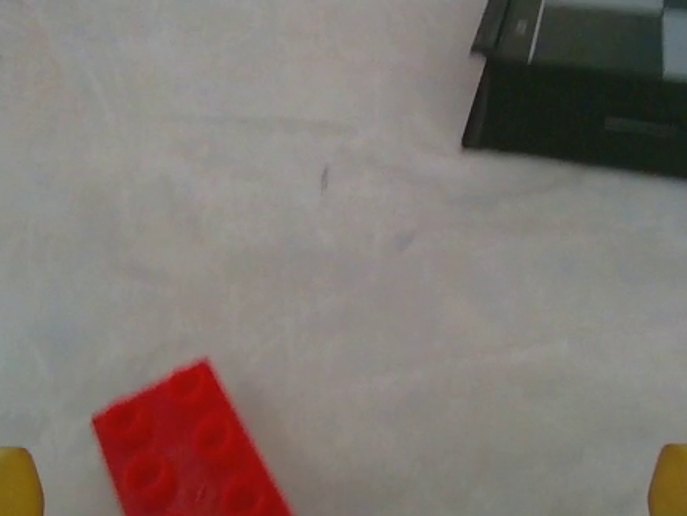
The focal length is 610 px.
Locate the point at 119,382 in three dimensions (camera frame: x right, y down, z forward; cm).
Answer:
(-6.4, 3.6, 17.3)

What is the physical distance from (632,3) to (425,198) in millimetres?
102

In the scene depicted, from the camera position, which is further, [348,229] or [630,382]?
[348,229]

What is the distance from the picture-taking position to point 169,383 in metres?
0.144

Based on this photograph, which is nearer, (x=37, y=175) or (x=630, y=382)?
(x=630, y=382)

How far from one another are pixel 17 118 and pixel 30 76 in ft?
0.112

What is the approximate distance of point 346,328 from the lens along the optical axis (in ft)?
0.591

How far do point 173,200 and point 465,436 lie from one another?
0.434 ft

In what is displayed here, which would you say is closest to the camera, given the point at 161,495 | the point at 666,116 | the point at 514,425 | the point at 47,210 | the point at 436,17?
the point at 161,495

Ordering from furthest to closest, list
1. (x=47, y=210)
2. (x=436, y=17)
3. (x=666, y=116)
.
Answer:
(x=436, y=17), (x=47, y=210), (x=666, y=116)

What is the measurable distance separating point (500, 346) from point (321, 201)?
3.21 inches

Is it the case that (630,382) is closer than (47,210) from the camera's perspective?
Yes

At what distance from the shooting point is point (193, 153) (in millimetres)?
239

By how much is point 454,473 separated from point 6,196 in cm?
19.1

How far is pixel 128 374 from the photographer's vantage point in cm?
17.4

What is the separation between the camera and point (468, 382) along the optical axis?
6.53 inches

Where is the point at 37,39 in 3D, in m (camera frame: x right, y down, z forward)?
(-0.158, -0.113, 0.309)

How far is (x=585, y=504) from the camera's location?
14.3 cm

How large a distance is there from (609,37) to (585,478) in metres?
0.140

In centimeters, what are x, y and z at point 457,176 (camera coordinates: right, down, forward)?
(4.1, -2.9, 22.0)

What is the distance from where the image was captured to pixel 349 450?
0.510ft

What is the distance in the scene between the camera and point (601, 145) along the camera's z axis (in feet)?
0.685

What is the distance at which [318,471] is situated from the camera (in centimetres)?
15.2
